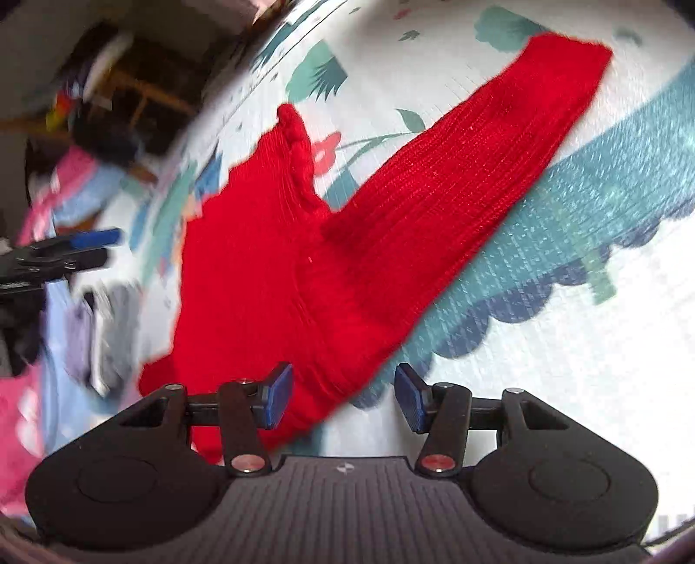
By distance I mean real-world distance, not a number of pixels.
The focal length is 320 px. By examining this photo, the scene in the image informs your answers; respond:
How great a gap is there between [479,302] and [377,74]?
0.222m

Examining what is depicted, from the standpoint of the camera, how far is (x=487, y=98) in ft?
0.480

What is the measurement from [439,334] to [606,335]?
3.15 inches

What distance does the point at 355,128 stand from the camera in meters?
0.238

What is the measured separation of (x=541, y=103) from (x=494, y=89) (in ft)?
0.100

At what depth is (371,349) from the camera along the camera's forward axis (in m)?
0.164

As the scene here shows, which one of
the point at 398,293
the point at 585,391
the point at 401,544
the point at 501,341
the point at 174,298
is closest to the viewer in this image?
the point at 401,544

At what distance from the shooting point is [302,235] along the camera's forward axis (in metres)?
0.235

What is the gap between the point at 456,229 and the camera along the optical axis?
147mm

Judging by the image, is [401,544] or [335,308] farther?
[335,308]

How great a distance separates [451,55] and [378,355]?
21.9cm

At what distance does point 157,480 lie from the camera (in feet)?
0.145

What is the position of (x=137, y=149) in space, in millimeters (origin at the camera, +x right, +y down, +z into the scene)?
(-851, -600, 1065)

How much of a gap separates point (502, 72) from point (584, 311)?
0.145 meters

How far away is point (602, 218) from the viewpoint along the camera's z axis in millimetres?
104

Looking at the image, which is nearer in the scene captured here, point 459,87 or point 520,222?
point 520,222

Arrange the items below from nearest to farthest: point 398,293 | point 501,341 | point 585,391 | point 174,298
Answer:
1. point 585,391
2. point 501,341
3. point 398,293
4. point 174,298

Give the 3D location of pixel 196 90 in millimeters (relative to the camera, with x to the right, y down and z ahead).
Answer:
(-583, -817, 1025)

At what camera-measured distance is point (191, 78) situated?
1.052 m

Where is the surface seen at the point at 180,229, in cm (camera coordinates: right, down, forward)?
(-31.1, -12.3, 56.6)

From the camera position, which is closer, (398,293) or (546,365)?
(546,365)

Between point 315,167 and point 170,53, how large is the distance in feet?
4.532

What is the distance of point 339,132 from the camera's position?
0.828 feet
